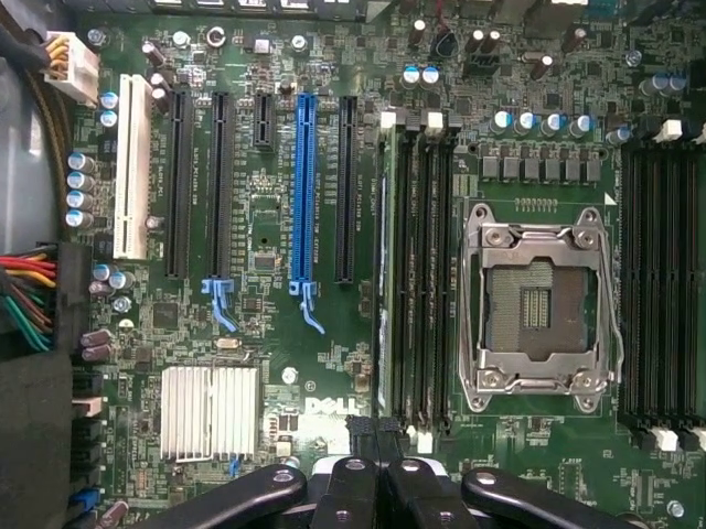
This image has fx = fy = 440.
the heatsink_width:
45 mm.
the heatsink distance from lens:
203 mm.
